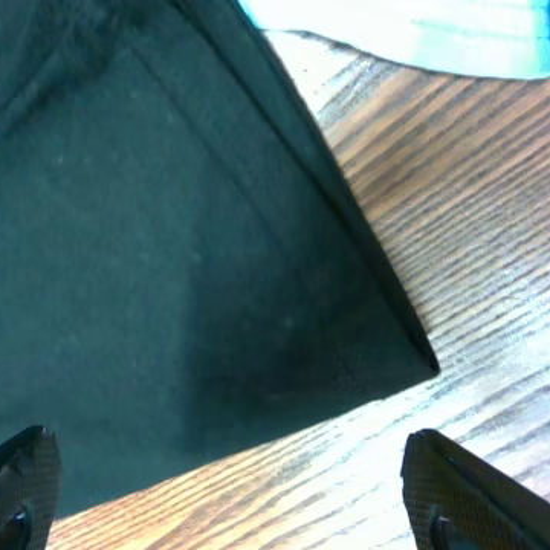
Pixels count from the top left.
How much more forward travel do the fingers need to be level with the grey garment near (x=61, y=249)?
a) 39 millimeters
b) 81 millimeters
b
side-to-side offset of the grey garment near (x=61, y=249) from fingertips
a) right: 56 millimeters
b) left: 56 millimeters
b
